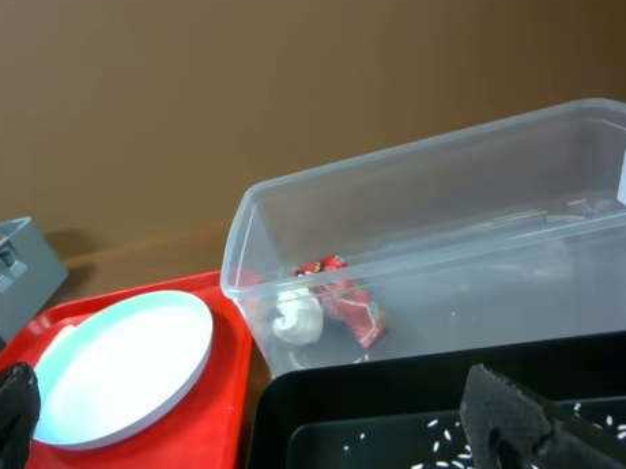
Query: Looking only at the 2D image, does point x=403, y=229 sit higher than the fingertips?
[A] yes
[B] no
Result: A
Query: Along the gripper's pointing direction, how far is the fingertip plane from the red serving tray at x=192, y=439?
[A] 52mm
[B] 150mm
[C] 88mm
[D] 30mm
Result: B
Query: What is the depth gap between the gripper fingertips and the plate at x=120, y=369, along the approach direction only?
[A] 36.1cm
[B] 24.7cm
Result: B
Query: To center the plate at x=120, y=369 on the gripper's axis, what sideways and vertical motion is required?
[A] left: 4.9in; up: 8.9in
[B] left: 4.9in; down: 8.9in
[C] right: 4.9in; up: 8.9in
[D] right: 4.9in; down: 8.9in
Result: B
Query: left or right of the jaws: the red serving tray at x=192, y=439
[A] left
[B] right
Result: A
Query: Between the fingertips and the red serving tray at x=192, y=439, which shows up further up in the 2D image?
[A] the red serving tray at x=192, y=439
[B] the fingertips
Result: B
